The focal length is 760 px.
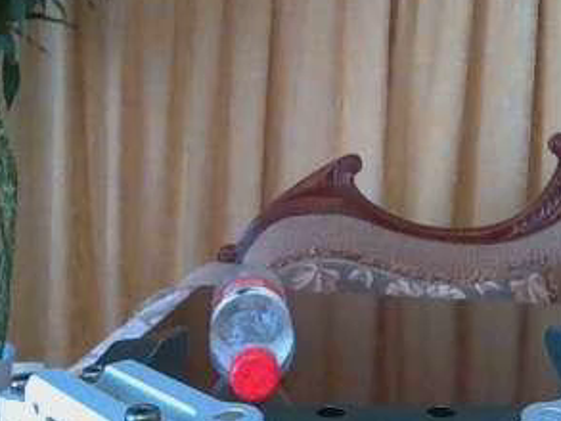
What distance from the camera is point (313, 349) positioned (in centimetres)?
64.2

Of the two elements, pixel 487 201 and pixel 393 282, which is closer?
pixel 393 282

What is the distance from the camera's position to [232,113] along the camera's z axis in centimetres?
254.2

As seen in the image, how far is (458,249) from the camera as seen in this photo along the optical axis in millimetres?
1907

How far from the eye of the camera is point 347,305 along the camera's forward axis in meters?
0.773

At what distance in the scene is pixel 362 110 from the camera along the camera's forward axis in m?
2.462

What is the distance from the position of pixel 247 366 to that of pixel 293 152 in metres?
2.069

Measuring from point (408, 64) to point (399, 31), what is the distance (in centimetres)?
11.2

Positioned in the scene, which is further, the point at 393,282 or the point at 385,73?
the point at 385,73

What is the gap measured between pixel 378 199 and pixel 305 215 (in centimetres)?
52.2

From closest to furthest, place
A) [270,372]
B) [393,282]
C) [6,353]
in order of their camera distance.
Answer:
[270,372], [393,282], [6,353]

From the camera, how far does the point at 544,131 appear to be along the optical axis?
2.371 m

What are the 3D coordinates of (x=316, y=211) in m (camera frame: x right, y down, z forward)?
(0.099, 0.000, 1.981)

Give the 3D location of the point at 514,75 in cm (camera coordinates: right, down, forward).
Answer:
(75.9, -43.9, 237.8)

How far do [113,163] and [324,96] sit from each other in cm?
74.2

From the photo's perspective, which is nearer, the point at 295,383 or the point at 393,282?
the point at 295,383

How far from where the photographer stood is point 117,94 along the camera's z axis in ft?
8.422

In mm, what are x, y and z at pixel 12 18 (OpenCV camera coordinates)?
(-637, -462, 1818)

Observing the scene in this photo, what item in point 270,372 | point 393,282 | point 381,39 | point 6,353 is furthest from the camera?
point 381,39

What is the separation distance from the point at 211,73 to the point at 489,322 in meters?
1.954

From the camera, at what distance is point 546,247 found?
188.3cm

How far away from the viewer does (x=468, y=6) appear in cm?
237.7

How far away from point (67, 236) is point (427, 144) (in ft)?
4.134
